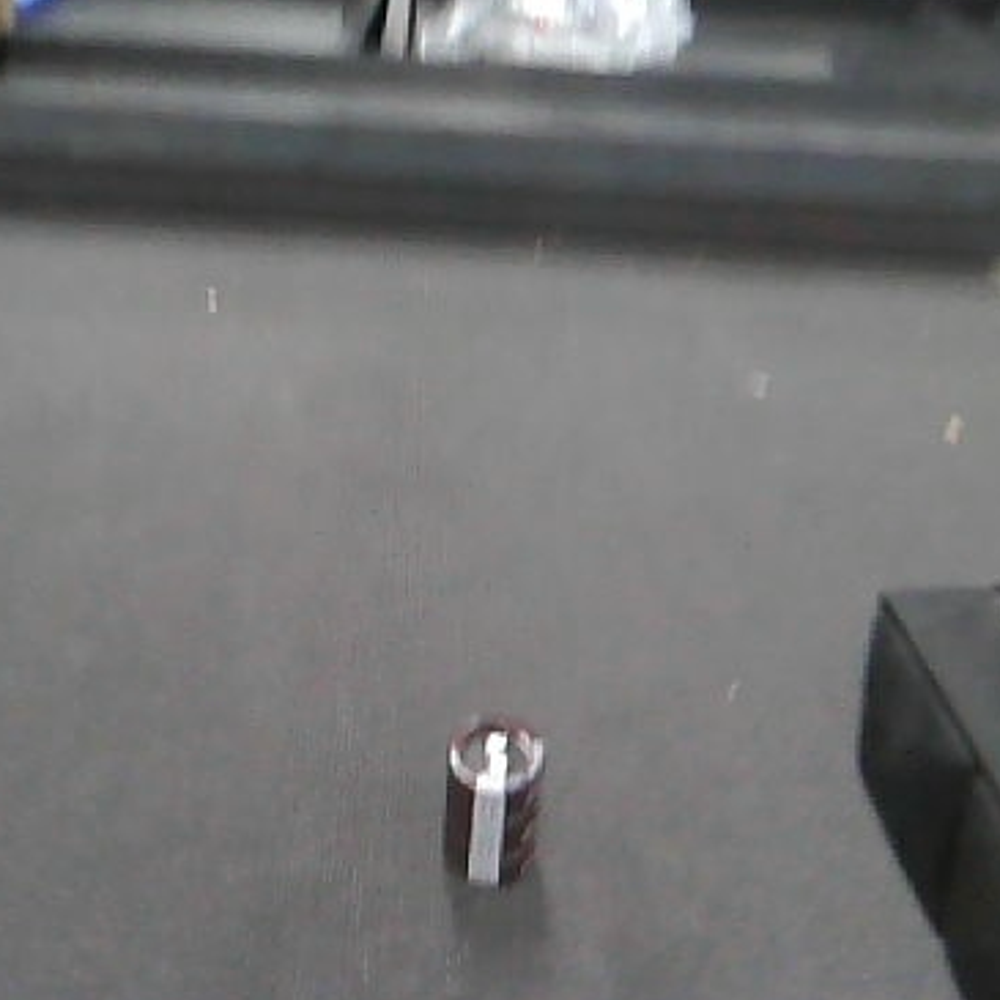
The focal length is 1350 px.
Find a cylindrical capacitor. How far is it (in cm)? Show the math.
Location: (497, 752)
Opposite edges: (484, 883), (499, 719)
Size in pixels = sqrt((499 - 484)^2 + (883 - 719)^2) = 165 px
Real size ≈ 5.0 cm
Depth = focal length * real size / size in pixels = 1350 * 5.0 / 165 = 40.9 cm
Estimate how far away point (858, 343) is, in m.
0.759
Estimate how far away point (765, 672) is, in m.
0.518
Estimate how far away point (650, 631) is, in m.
0.535
